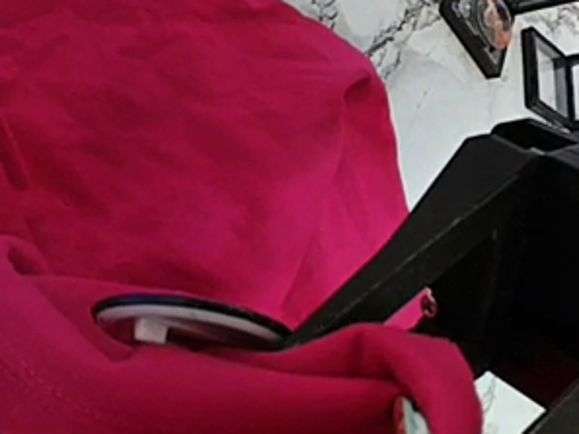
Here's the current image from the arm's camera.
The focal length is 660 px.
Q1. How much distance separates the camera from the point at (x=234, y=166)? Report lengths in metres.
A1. Roughly 0.258 metres

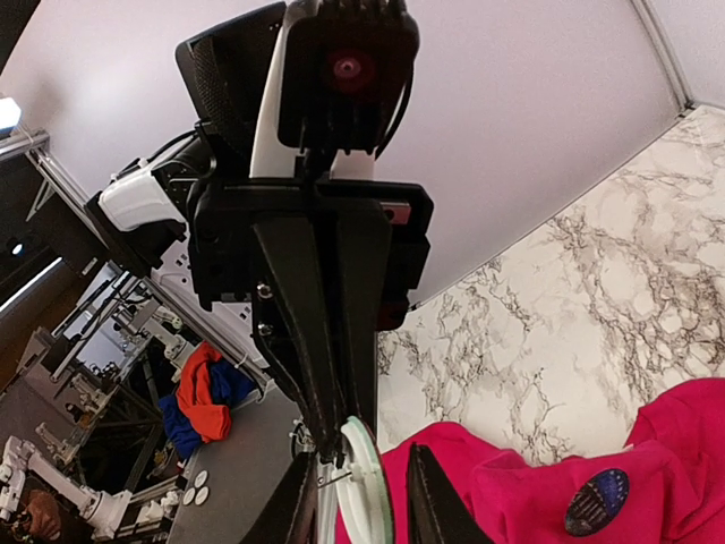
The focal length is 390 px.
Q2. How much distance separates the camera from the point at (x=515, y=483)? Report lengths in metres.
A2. Roughly 0.169 metres

